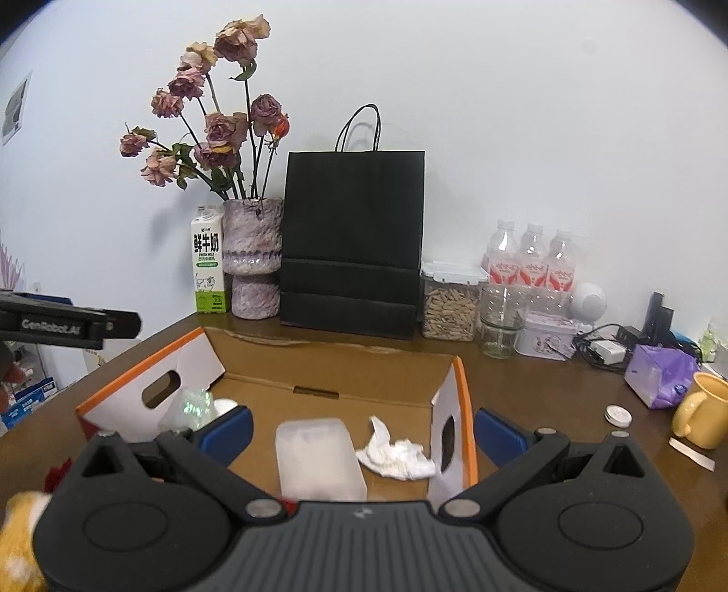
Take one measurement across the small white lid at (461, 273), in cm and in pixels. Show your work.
Actual size: about 11.5 cm
Opposite edges: (421, 270), (486, 276)
Size in pixels = sqrt((486 - 421)^2 + (276 - 270)^2) = 65 px
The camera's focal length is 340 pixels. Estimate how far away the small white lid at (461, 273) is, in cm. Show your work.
Distance = focal length * actual size / size in pixels = 340 * 11.5 / 65 = 60.2 cm
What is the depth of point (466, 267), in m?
0.62
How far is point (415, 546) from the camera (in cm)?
4.6
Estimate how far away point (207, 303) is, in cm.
69.4
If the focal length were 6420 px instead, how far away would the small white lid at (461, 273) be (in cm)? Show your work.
Distance = focal length * actual size / size in pixels = 6420 * 11.5 / 65 = 1135.8 cm
